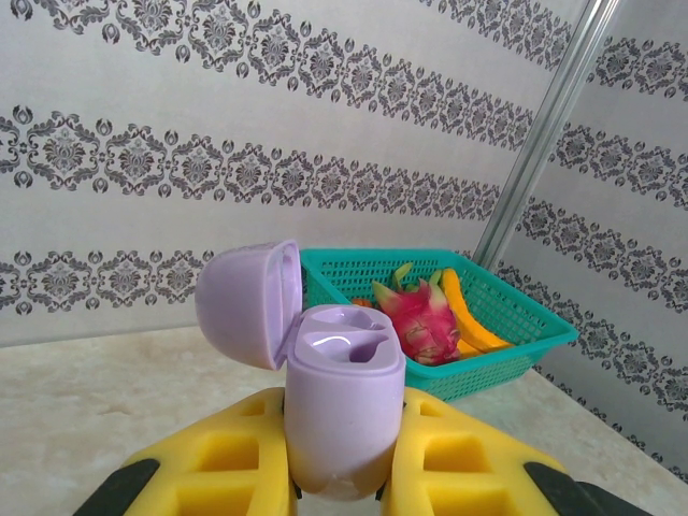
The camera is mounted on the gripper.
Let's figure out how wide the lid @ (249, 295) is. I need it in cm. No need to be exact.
2 centimetres

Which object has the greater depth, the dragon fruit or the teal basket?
The teal basket

